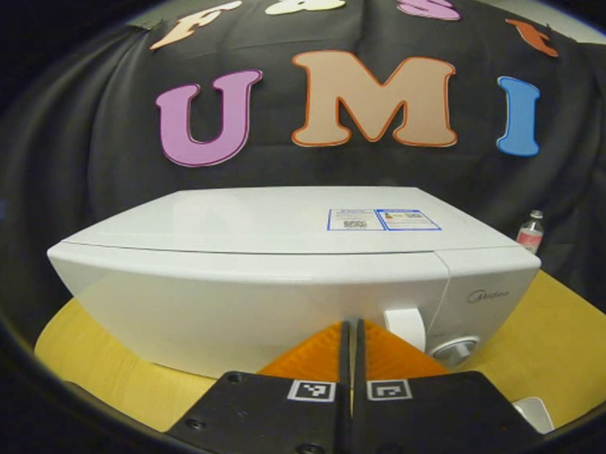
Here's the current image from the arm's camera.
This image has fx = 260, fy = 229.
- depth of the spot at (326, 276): 12.1 cm.
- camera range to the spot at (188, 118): 51.5 cm.
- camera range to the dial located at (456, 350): 14.0 cm.
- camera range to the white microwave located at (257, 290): 12.5 cm.
